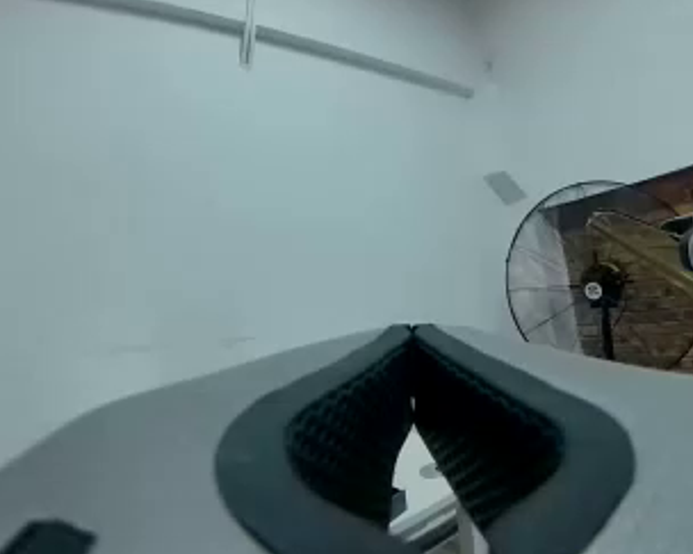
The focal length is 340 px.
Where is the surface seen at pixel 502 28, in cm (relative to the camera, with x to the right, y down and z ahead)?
(90.6, -141.5, 150.9)

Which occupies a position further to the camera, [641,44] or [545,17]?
[545,17]

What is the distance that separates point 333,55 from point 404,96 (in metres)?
0.39

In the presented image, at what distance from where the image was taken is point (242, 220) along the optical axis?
1110 millimetres

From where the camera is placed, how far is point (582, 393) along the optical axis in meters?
0.07

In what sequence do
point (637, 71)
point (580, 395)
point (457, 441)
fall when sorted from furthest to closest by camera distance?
point (637, 71) > point (457, 441) > point (580, 395)

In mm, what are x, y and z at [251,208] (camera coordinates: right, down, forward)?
(-314, -212, 1121)

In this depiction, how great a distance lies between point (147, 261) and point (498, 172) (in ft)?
5.04

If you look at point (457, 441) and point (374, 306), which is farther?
point (374, 306)

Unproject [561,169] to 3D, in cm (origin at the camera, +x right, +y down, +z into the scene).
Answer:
(103.5, -46.3, 139.9)

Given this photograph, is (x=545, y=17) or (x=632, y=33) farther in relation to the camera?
(x=545, y=17)

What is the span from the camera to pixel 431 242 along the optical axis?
1.46m

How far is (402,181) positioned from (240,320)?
0.83 meters

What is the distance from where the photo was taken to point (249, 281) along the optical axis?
3.678 ft

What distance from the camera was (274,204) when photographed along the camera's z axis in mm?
1157

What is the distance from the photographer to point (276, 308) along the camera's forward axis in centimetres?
116.1

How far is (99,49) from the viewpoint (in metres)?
0.86

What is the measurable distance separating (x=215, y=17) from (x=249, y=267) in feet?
2.94

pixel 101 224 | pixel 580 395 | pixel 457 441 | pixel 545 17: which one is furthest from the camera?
pixel 545 17

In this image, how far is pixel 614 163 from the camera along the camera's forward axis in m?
1.19

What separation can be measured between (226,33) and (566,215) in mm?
1769

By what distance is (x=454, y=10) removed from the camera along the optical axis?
1549 millimetres

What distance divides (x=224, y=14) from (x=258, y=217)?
752mm
